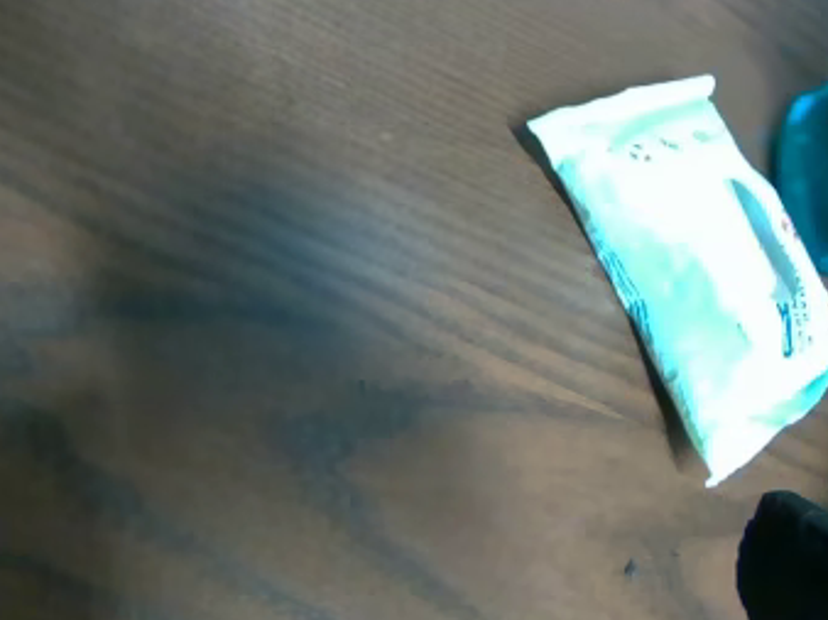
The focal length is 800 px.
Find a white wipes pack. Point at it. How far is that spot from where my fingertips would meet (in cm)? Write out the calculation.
Where the fingertips would meet: at (346, 536), depth ~ 9.5 cm
White wipes pack: at (701, 253), depth ~ 23.6 cm
Ahead = object depth - fingertip depth = 23.6 - 9.5 = 14.1 cm
Right of the fingertips ~ 10.4 cm
Down from the fingertips ~ -3.4 cm
Total distance = sqrt(ahead**2 + right**2 + down**2) = sqrt(14.1**2 + 10.4**2 + (-3.4)**2) = 17.8 cm
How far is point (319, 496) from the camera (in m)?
0.202
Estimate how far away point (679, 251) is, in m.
0.239
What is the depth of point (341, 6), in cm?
25.6
